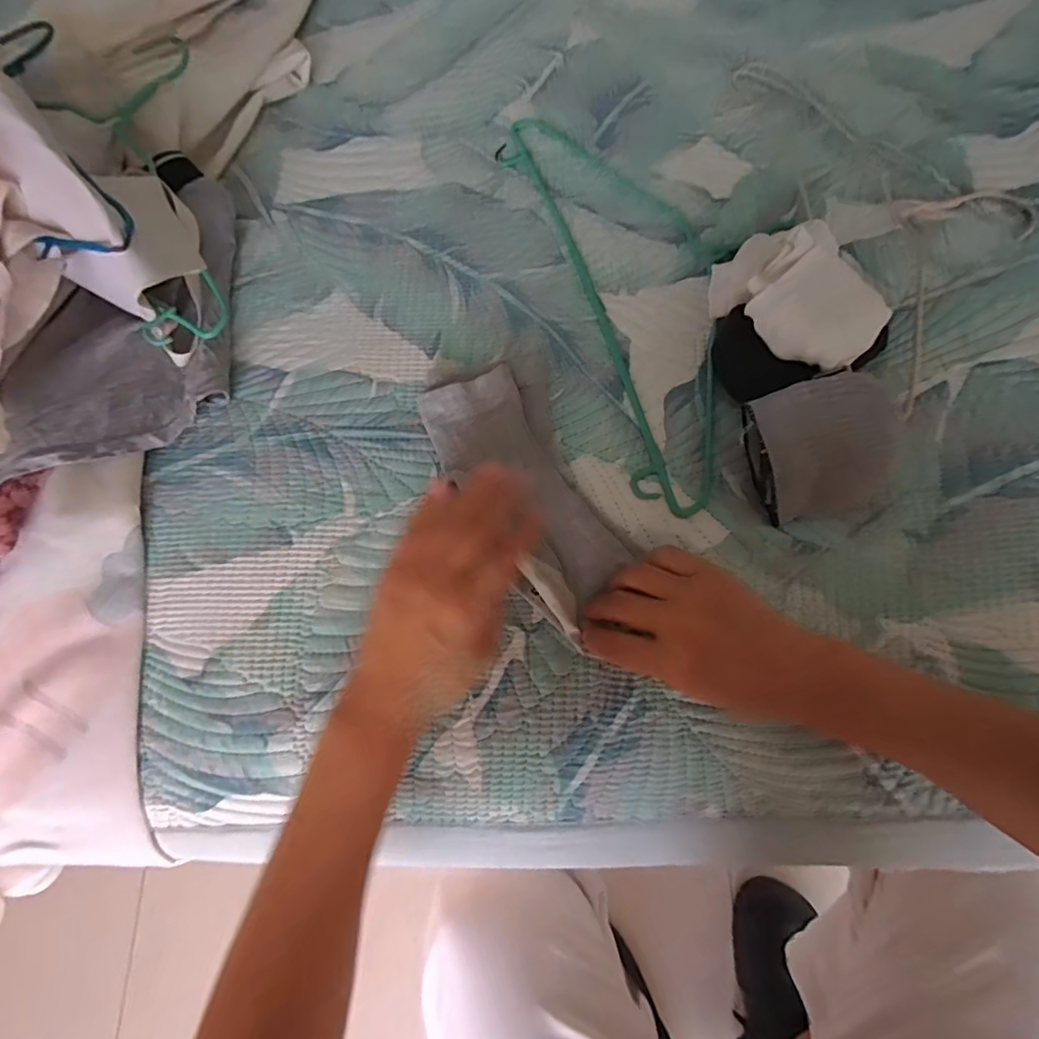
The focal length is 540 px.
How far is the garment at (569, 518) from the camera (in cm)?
38.1
